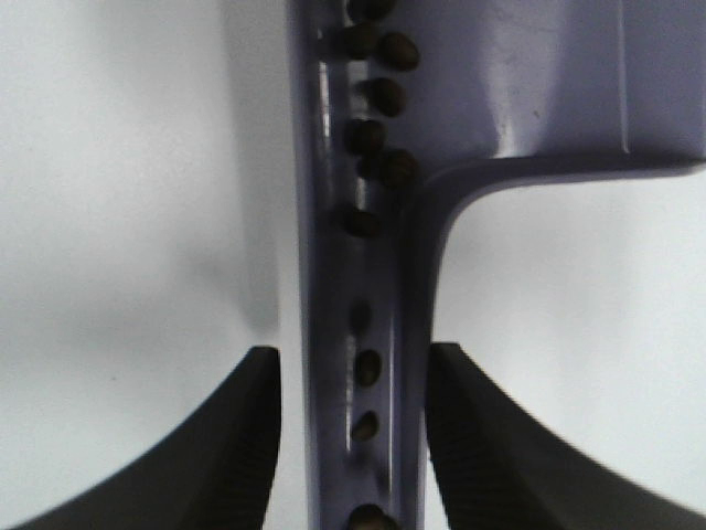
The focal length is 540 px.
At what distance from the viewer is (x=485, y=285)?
6.39 inches

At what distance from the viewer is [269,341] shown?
151mm

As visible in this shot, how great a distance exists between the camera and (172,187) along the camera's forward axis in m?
0.137

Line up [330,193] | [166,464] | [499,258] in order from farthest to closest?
1. [499,258]
2. [330,193]
3. [166,464]

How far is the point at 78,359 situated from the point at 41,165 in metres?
0.050

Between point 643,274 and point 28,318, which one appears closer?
point 28,318

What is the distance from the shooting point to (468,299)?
162mm

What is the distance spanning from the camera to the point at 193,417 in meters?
0.086

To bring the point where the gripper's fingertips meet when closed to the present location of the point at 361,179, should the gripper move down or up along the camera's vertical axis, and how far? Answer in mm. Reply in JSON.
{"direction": "up", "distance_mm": 47}

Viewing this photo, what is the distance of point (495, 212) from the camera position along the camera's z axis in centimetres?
15.8

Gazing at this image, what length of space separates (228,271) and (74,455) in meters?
0.065

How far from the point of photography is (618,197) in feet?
0.544

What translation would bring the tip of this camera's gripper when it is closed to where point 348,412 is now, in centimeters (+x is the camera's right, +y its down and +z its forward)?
(-0.1, 1.5, 2.7)

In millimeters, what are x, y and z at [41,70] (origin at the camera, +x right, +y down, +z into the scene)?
(-70, -39, 125)

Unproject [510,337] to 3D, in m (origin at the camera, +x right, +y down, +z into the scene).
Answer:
(0.049, 0.030, 0.168)

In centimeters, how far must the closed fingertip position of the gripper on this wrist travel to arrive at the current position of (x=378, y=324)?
2.7

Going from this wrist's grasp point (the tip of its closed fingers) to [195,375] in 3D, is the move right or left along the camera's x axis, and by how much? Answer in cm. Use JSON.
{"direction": "left", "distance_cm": 4.2}

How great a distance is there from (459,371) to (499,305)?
0.067 metres

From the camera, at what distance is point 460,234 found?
0.157 metres

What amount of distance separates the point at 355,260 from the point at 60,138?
0.076 m

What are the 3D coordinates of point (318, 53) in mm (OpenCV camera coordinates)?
(-8, -44, 128)

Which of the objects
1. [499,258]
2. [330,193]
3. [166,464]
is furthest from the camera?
[499,258]

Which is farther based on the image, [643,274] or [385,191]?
[643,274]

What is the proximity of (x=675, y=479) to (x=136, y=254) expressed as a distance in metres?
0.198

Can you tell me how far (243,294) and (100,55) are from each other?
67 mm

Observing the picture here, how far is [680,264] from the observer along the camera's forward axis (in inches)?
6.91

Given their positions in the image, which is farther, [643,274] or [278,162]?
[643,274]
